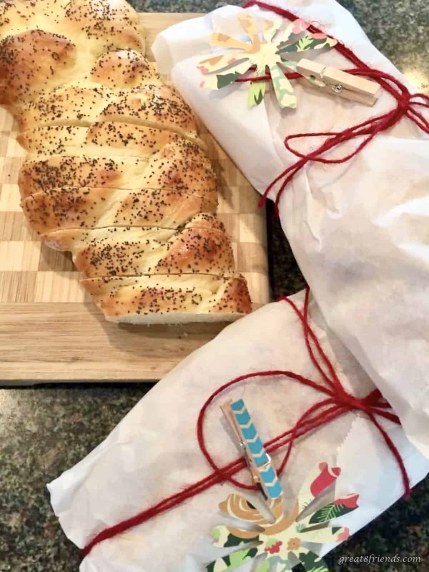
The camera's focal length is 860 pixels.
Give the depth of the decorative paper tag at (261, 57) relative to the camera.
Roughly 622 millimetres.

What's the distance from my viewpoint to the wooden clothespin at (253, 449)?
Roughly 531 millimetres.

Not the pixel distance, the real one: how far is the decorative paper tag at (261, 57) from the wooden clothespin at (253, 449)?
Roughly 283 millimetres.

